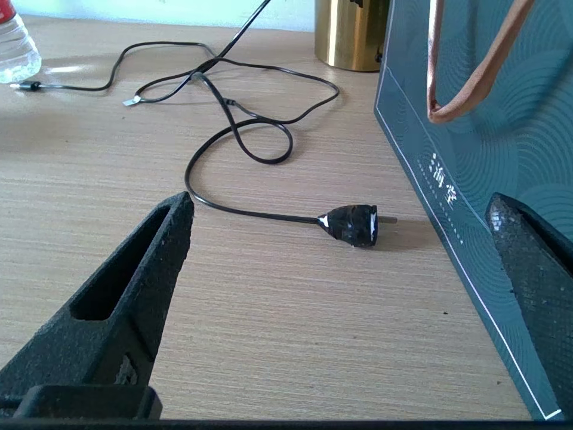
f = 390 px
### Who's closer to the camera, the surface at (336, 26) or the black plug located at (353, 224)?
black plug located at (353, 224)

### Is the dark teal bag located at (553, 119) further away from the camera than the surface at (464, 305)? True or false?
false

### Which of these two is further from the camera: the surface at (132, 20), the surface at (311, 386)?
surface at (132, 20)

### Next: the surface at (560, 343) or the surface at (369, 239), which is closer to the camera?
surface at (560, 343)

### Depth estimate for the surface at (205, 71), please. Measure in millimetres. Leave out the unit.
490

